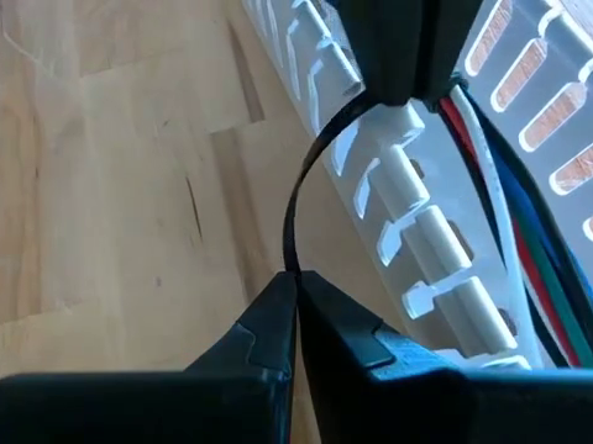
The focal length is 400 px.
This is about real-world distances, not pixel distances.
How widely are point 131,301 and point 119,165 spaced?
0.048 metres

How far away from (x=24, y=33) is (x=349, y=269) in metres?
0.162

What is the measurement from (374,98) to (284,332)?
0.050 metres

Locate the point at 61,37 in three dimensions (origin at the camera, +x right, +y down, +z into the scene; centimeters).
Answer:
(-9.6, -7.5, 15.4)

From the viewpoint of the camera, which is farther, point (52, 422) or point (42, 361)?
point (42, 361)

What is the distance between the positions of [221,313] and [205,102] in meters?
0.075

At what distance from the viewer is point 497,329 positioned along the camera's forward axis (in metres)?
0.071

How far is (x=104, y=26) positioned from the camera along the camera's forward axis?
0.155 metres

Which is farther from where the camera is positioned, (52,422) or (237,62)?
(237,62)

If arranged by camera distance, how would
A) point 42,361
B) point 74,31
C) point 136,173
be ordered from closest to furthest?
point 42,361, point 136,173, point 74,31

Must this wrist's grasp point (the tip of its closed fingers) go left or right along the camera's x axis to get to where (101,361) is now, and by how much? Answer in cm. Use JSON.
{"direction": "left", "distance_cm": 5.7}

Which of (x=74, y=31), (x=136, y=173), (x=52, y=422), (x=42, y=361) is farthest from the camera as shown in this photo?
(x=74, y=31)

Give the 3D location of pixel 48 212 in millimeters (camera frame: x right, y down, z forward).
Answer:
(-84, -3, 127)

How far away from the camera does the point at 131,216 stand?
126 millimetres

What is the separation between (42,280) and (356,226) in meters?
0.099

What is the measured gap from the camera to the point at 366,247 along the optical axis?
116 mm

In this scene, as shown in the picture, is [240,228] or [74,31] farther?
[74,31]

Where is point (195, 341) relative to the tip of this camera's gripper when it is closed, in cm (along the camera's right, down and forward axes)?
(-3.0, 1.5, 0.2)

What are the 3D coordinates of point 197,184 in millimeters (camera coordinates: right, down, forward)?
(-33, -12, 129)

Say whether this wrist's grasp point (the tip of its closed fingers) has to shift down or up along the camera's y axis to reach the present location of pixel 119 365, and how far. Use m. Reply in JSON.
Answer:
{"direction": "down", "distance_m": 0.023}

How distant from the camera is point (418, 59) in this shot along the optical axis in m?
0.077

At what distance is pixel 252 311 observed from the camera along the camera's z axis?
0.078 metres

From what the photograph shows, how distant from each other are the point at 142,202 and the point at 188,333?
0.150 feet

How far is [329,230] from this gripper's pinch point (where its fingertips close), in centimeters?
2.3

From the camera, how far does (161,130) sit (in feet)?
0.449

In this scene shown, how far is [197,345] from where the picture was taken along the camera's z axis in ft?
0.366

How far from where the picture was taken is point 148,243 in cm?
12.2
